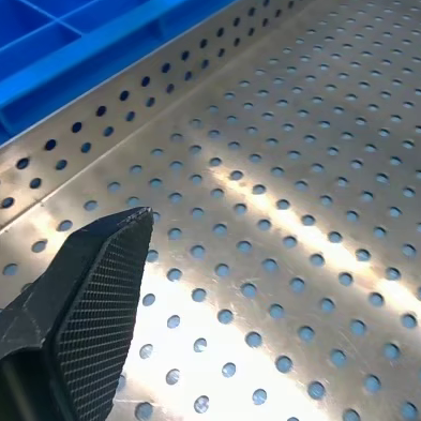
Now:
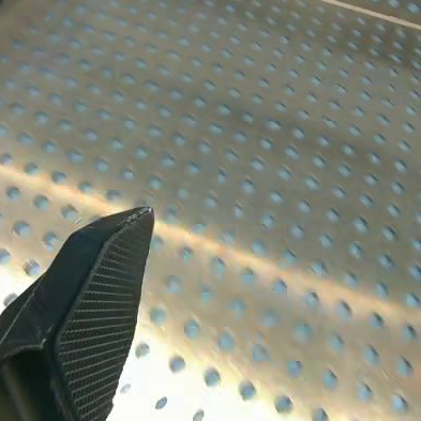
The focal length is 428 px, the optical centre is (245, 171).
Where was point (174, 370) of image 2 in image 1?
[418, 301]
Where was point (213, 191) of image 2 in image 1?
out of view
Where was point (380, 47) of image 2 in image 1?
out of view
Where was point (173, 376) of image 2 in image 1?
[417, 306]
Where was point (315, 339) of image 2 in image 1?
out of view
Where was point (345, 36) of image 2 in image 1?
out of view
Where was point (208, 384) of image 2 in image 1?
out of view
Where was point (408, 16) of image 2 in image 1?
out of view
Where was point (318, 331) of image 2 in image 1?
out of view
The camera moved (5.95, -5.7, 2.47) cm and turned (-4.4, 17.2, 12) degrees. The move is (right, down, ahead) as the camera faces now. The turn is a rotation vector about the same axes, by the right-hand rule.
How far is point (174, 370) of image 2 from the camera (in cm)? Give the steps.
In image 1: (418, 301)
Lens distortion: small
Corrected for the turn = (418, 301) rotated by (4.4, -17.2, -12) degrees = (297, 235)
Disparity in y = 235 - 370 = -135 px
Pixels from centre = 235 - 171 = 64 px
Depth = (focal length * move down - pixels from centre * move ahead) / disparity = (428 * (-5.7) - 64 * 2.47) / (-135) = (-2439.6 - 158.08) / (-135) = -2597.68 / (-135) = 19.2 cm
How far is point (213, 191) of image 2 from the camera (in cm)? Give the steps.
In image 1: out of view, so can't triangulate
Estimated depth ≈ 24.6 cm
